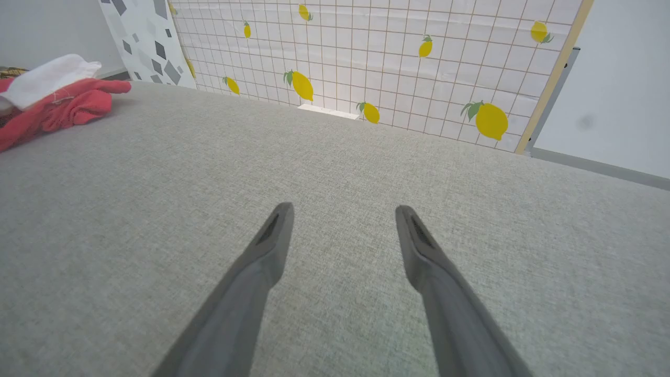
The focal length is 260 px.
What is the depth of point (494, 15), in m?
0.543
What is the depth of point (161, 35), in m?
1.047
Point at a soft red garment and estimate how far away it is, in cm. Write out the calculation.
Location: (77, 103)
Endpoints: (55, 92), (69, 127)
Size in the image = √((69 - 55)² + (127 - 92)²) = 38 px
True size ≈ 3.8 cm
Distance = focal length × true size / size in the image = 260 × 3.8 / 38 = 26.0 cm
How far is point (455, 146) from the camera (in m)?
0.251
